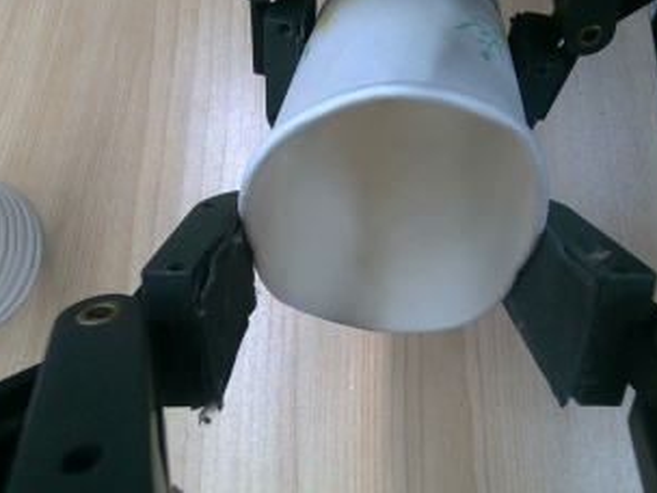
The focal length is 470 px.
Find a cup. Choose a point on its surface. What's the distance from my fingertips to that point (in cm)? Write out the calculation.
Where the fingertips would meet: pixel (389, 242), depth ≈ 11.2 cm
Cup: pixel (394, 195), depth ≈ 8.6 cm
Forward = object depth - fingertip depth = 8.6 - 11.2 = -2.6 cm
Right of the fingertips ≈ -0.1 cm
Down from the fingertips ≈ -0.9 cm
Total distance = √(forward² + right² + down²) = √((-2.6)² + (-0.1)² + (-0.9)²) = 2.8 cm
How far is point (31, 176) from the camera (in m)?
0.218
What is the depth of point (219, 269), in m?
0.078
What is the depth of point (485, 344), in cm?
18.2
